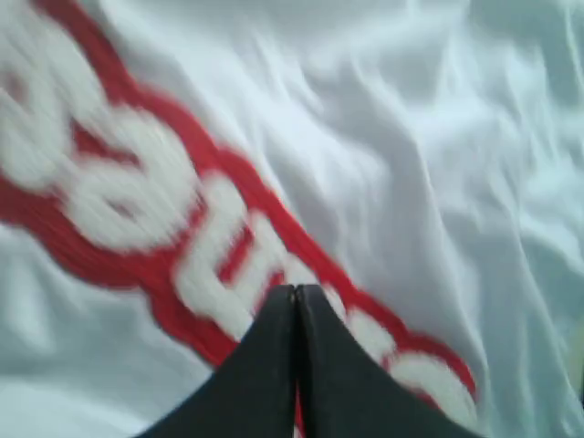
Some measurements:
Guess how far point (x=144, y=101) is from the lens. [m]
roughly 0.200 m
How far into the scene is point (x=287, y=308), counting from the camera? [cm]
roughly 10.0 cm
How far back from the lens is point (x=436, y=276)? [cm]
roughly 26.6 cm
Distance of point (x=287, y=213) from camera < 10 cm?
no
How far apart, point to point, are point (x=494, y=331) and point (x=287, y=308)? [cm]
roughly 22.6 cm
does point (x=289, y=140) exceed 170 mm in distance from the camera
yes
